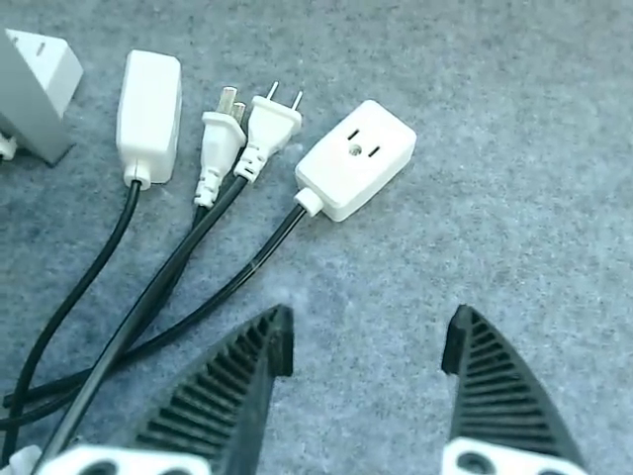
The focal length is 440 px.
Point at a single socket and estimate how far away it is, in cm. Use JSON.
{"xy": [354, 156], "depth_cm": 18.1}
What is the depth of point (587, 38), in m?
0.24
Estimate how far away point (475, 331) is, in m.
0.11
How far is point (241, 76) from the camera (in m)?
0.22
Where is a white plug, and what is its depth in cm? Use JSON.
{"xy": [272, 117], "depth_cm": 19.7}
